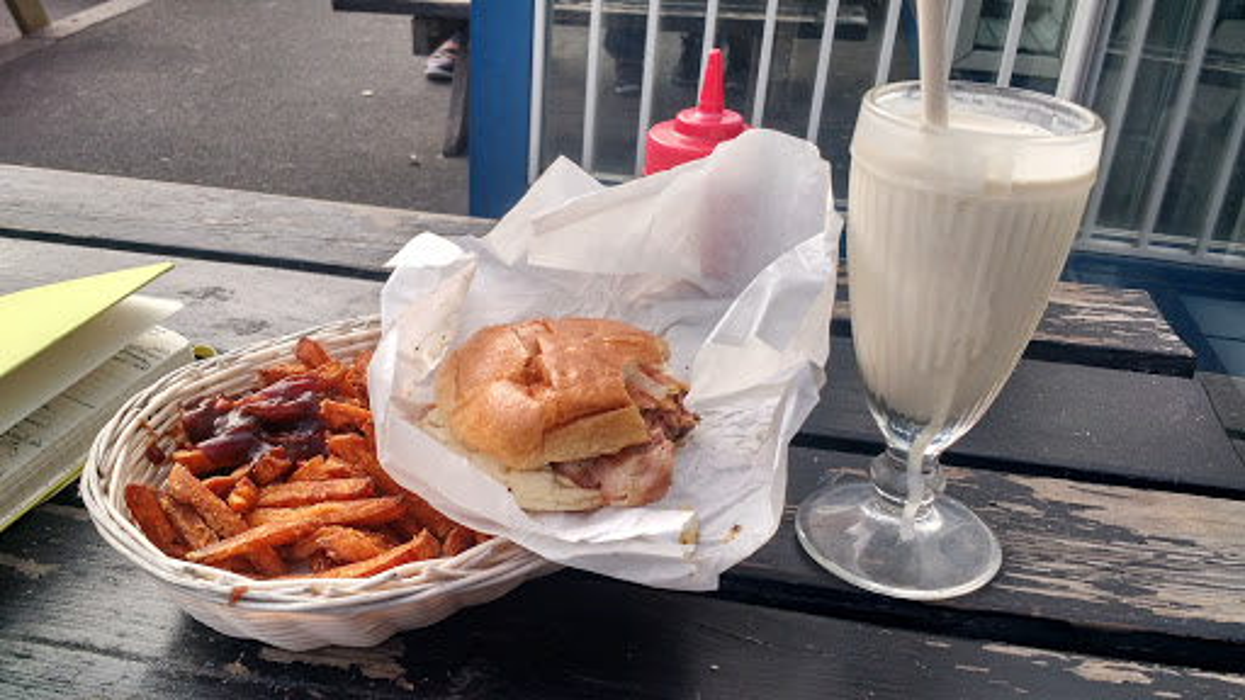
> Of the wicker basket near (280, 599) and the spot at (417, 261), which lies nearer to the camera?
wicker basket near (280, 599)
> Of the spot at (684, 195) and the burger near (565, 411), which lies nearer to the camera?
burger near (565, 411)
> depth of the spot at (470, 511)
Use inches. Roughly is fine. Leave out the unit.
24
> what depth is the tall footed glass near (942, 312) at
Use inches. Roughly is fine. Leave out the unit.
25
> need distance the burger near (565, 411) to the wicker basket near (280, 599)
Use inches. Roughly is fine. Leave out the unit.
5
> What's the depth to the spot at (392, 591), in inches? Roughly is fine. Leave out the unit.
22
